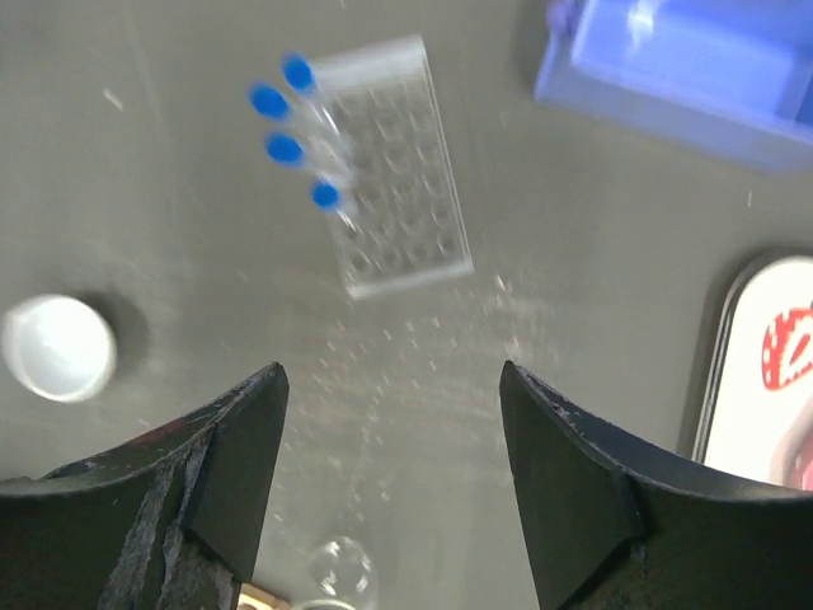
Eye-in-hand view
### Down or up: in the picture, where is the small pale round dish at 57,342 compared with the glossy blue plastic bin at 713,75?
Down

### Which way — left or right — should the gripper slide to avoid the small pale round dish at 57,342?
Right

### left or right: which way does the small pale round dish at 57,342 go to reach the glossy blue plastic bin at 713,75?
Right

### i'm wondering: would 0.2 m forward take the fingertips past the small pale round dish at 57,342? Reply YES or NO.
YES

